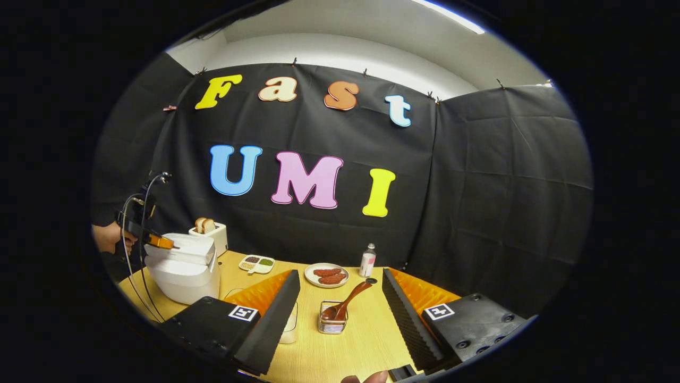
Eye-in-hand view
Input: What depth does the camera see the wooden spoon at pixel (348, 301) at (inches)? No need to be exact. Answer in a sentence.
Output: Along the camera's viewing axis, the wooden spoon at pixel (348, 301) is 15 in out.
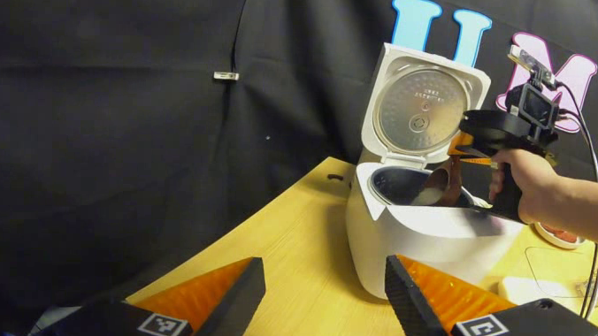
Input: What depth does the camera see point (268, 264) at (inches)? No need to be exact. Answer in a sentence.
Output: Along the camera's viewing axis, point (268, 264) is 17 in out.
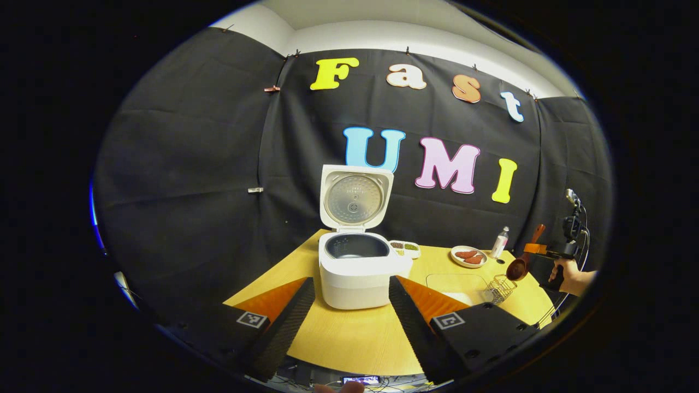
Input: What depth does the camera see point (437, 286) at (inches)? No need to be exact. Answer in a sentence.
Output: Along the camera's viewing axis, point (437, 286) is 19 in out.
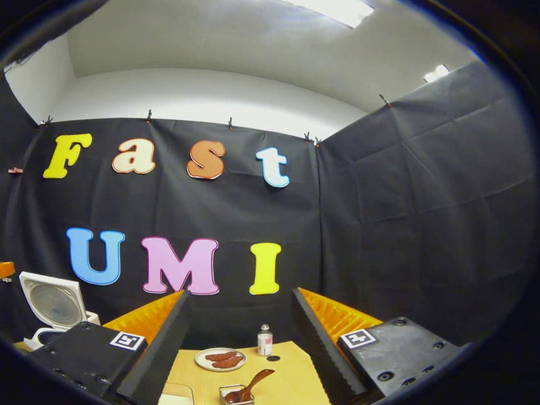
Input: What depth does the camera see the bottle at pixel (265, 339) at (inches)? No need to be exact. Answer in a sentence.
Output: Along the camera's viewing axis, the bottle at pixel (265, 339) is 23 in out.
